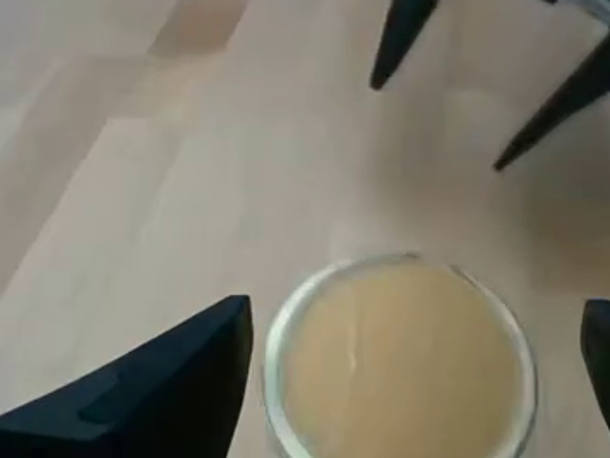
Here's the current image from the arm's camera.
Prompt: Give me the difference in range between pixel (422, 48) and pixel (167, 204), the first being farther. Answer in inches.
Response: 2.5

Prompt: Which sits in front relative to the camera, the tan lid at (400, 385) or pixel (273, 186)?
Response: tan lid at (400, 385)

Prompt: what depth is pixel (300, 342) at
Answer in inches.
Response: 4.9

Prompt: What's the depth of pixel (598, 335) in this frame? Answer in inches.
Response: 3.7

